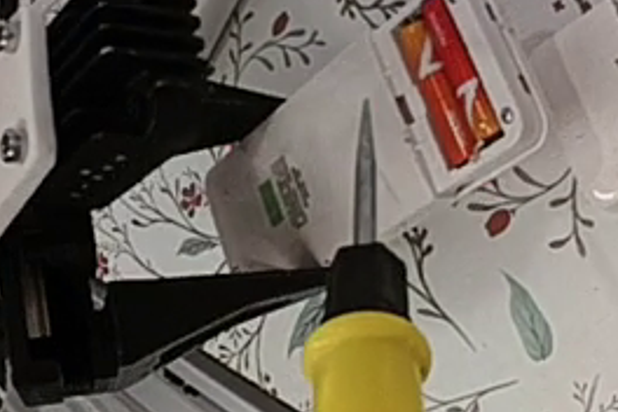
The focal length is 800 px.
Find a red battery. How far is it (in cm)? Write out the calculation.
Position in the image: (445, 118)
Opposite edges: (404, 23), (466, 162)
Size in the image = √((466 − 404)² + (162 − 23)²) = 152 px
True size ≈ 4.2 cm
Distance = focal length × true size / size in the image = 800 × 4.2 / 152 = 22.1 cm
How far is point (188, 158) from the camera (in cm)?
37.2
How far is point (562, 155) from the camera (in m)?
0.244
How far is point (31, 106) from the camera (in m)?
0.146
